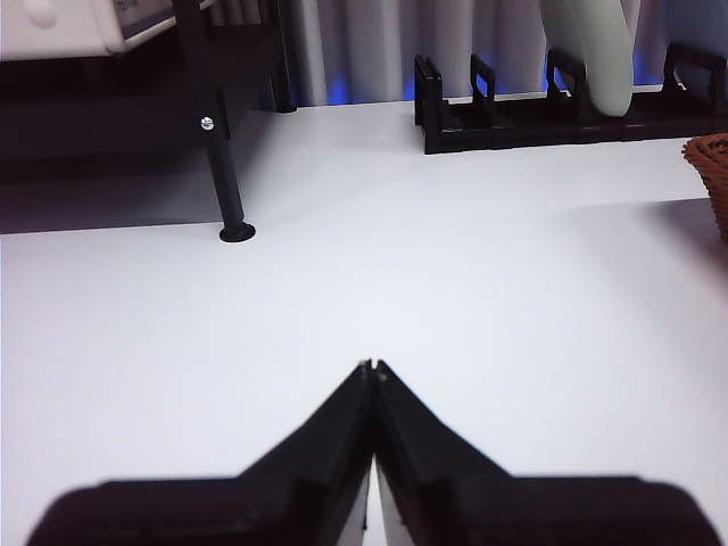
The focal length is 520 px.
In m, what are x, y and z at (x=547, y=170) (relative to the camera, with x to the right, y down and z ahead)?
(0.170, -0.101, 0.503)

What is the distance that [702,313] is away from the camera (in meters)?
0.308

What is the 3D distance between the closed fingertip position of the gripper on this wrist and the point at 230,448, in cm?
13.8

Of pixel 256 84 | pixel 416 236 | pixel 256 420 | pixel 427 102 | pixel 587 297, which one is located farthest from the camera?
pixel 427 102

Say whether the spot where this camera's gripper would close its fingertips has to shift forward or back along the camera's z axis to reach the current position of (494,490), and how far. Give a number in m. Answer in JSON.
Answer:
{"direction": "back", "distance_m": 0.078}

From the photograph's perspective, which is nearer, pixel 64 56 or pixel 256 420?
pixel 256 420

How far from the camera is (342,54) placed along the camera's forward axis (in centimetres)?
73.6

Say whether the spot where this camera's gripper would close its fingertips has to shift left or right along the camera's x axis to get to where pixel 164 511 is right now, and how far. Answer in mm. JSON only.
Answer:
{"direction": "left", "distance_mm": 21}

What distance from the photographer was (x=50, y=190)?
1.698ft

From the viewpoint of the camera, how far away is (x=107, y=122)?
13.60 inches

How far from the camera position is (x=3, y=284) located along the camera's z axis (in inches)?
14.61

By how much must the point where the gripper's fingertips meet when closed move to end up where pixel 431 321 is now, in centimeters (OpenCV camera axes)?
(3.6, 0.2, 18.0)

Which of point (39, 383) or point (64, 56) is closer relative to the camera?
point (39, 383)

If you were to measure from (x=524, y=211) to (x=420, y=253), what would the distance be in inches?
4.36

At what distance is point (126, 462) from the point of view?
23.8 centimetres

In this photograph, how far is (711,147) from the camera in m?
0.360

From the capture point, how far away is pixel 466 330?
0.305m

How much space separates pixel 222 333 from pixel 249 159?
30.7 cm

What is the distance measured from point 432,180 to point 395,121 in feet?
0.663

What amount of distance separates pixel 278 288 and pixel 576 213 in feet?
0.815

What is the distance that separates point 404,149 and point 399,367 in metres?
0.346

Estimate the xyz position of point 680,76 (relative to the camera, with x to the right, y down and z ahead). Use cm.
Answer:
(36.7, -23.5, 61.8)

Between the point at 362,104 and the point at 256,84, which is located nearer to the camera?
the point at 256,84

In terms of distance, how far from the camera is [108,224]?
44.5cm

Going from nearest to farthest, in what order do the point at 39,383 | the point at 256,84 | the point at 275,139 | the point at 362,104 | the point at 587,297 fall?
the point at 39,383, the point at 587,297, the point at 256,84, the point at 275,139, the point at 362,104

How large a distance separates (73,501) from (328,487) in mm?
32

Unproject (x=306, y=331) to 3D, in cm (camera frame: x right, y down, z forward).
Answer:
(-4.0, 3.5, 31.1)
